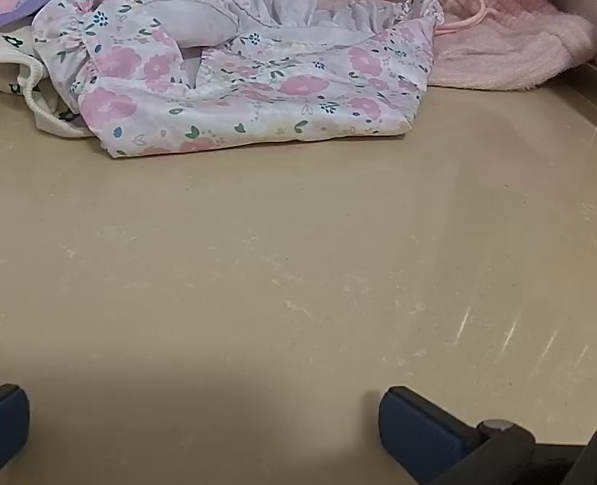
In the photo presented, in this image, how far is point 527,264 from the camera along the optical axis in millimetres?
230

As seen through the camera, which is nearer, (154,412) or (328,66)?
(154,412)

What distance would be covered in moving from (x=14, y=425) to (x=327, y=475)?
3.23 inches

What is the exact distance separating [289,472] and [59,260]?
12.2 cm

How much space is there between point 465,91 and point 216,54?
20.3 centimetres

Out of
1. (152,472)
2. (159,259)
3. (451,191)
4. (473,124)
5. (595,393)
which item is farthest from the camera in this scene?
(473,124)

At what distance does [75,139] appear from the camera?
283mm

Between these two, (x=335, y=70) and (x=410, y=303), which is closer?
(x=410, y=303)

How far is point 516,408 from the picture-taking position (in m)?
0.163

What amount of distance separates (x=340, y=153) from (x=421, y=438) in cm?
19.8

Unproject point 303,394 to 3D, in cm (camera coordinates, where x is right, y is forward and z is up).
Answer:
(0.2, 16.0, -4.5)

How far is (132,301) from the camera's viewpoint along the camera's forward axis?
0.183 m

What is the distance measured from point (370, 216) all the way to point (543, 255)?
85 millimetres

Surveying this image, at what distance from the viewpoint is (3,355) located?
0.506 ft

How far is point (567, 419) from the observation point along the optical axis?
6.33 inches

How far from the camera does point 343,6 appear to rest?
506 millimetres

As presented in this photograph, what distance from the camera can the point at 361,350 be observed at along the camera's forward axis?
6.99 inches

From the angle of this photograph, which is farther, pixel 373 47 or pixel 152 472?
pixel 373 47

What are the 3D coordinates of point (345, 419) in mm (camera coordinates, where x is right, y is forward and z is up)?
(15, 153, -51)

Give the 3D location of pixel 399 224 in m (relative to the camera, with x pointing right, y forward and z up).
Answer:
(0.045, 0.243, 0.008)

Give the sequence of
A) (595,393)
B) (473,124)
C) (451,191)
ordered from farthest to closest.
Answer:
(473,124) → (451,191) → (595,393)

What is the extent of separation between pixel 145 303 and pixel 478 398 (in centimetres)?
11.7

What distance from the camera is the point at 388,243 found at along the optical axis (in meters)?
0.231
